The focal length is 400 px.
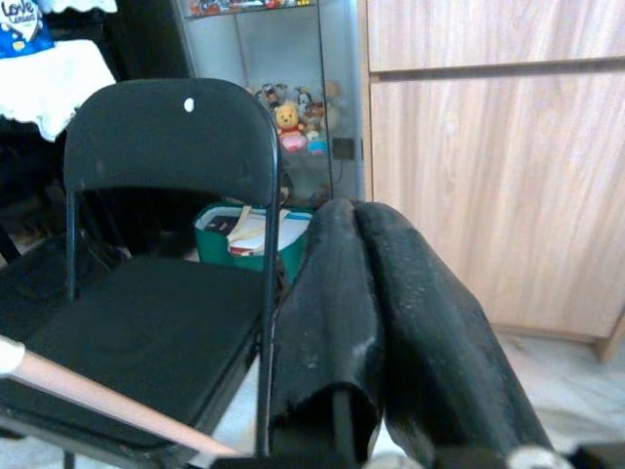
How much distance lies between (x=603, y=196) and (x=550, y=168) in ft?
0.37

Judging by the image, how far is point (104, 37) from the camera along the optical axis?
3.456ft

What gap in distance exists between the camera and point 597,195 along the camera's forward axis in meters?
0.74

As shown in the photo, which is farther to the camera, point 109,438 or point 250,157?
point 250,157

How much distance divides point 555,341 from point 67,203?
3.818ft

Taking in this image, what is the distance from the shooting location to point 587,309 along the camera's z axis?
0.88 m

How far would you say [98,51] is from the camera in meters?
1.02

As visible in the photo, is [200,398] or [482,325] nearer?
[482,325]

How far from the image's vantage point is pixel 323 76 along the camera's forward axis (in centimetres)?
101.4

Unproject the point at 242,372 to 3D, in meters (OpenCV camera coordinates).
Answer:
(-0.107, 0.216, 0.604)

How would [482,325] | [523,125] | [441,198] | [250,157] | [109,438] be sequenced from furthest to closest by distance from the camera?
[441,198]
[523,125]
[250,157]
[109,438]
[482,325]

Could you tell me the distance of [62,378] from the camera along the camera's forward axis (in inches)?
12.59

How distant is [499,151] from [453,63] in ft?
0.62

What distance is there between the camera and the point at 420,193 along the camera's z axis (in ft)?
2.77

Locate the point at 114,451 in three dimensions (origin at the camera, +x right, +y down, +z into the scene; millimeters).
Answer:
(-245, 273, 490)

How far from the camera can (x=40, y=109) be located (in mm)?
889

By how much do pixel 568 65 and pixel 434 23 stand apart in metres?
0.23

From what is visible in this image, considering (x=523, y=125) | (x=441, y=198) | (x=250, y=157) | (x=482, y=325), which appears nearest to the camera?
(x=482, y=325)

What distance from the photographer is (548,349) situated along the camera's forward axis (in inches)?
39.42

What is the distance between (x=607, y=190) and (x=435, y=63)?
1.296 ft

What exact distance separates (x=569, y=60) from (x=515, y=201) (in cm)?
26.7

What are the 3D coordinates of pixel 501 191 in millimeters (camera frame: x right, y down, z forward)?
(374, -79, 788)
